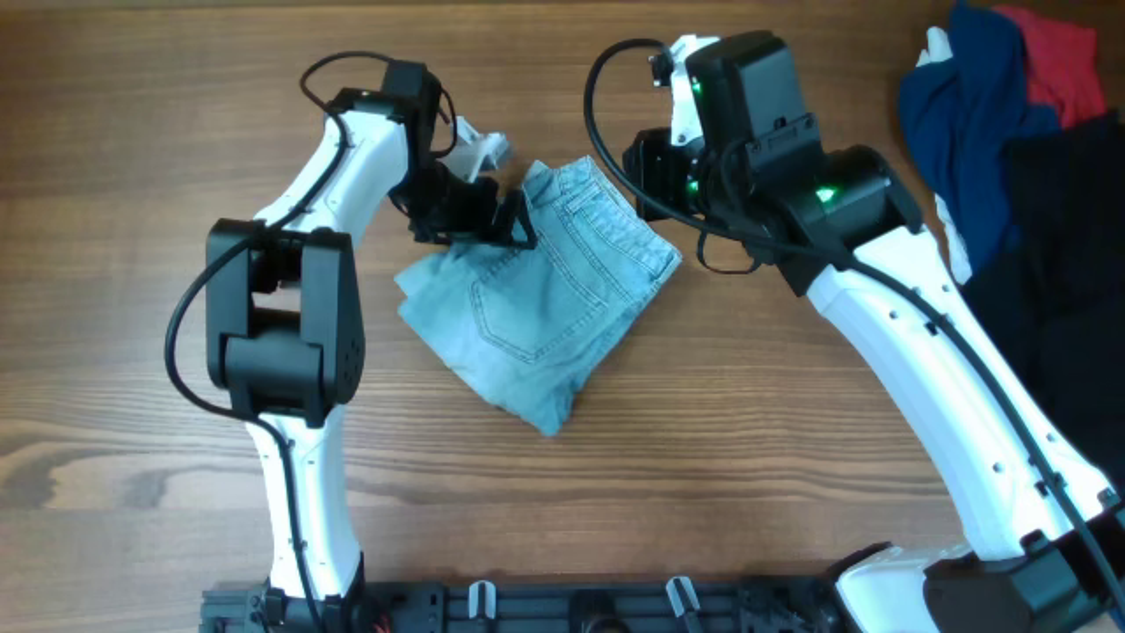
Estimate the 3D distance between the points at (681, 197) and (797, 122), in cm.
13.0
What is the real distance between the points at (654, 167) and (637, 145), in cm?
2.2
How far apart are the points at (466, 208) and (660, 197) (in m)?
0.281
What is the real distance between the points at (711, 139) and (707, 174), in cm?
5.0
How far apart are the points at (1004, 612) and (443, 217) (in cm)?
60.2
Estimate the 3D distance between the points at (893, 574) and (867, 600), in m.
0.069
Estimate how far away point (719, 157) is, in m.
0.564
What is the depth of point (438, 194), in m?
0.807
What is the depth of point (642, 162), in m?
0.606
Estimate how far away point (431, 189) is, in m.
0.798
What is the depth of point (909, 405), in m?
0.452
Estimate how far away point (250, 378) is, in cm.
54.9
